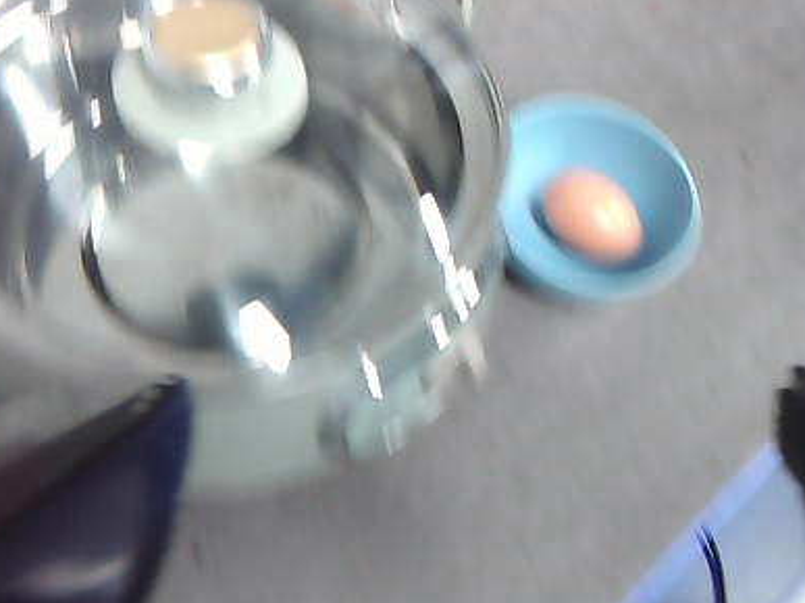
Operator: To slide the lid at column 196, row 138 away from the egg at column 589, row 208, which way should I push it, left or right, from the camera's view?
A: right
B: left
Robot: B
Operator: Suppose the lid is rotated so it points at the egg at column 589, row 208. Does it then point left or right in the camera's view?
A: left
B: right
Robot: B
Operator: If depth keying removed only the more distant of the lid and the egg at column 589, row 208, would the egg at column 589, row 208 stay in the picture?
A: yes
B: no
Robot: B
